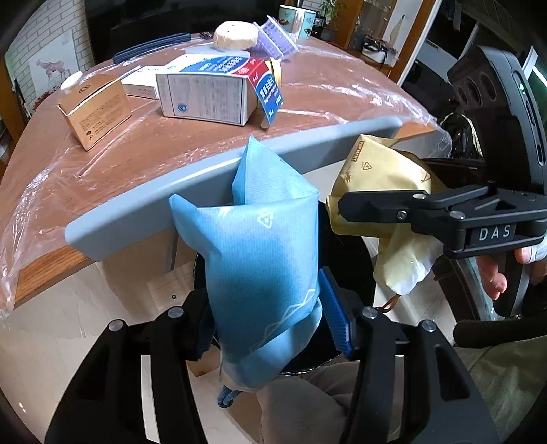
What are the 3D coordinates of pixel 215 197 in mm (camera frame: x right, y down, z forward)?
(-34, -16, 124)

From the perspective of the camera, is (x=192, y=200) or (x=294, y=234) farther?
(x=192, y=200)

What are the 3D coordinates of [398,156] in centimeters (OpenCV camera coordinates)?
(7.9, -4.1, 10.8)

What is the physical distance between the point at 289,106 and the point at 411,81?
11.279ft

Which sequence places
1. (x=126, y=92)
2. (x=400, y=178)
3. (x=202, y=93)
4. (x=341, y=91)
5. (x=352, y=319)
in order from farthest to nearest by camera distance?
(x=341, y=91) → (x=126, y=92) → (x=202, y=93) → (x=400, y=178) → (x=352, y=319)

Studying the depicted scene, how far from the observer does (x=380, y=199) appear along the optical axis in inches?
3.86

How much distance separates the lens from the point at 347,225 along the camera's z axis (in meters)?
0.13

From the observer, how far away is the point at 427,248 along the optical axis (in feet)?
0.37

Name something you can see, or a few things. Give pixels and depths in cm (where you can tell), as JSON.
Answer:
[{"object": "brown carton", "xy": [95, 109]}, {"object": "crumpled blue paper packet", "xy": [259, 246], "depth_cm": 7.6}, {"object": "yellow paper packet", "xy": [379, 170], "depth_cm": 11.4}, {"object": "black round bin", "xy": [342, 252]}, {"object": "white box", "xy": [204, 95], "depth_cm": 12.8}]

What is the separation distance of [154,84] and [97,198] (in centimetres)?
12.8

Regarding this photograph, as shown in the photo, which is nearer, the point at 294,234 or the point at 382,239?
the point at 294,234

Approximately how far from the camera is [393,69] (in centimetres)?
155.7

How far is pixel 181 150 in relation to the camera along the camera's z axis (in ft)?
0.44

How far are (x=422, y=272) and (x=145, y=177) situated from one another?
20.4 cm

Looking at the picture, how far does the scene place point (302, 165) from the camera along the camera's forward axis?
5.69 inches

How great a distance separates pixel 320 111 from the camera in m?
0.18

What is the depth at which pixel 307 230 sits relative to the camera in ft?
0.29

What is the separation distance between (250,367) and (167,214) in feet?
0.31
